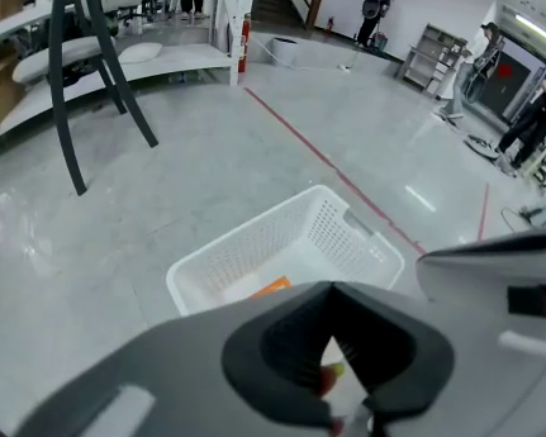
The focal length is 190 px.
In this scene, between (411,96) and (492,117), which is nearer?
(411,96)

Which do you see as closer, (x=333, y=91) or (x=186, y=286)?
(x=186, y=286)

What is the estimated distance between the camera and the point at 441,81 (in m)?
1.845

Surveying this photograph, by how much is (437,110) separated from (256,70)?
248.3cm

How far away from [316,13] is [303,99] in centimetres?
347.8

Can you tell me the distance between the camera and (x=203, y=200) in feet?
2.060

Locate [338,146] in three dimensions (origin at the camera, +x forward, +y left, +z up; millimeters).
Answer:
(866, -320, 361)

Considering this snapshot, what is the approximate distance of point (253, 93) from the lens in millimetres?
1105

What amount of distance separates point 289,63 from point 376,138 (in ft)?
4.187

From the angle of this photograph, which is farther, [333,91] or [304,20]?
[304,20]

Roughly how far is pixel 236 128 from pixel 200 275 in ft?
2.382

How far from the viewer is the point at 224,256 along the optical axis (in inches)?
14.50

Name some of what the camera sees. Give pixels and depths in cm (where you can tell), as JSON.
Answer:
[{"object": "black chair", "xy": [95, 55]}, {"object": "basket", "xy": [285, 250], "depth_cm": 53.6}]

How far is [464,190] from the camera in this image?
783 mm

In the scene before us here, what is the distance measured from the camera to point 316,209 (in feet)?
1.498

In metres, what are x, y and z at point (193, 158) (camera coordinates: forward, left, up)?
(0.725, 0.316, 0.218)

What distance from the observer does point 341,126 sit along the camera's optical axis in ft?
3.258

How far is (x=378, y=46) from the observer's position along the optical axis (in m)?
2.462
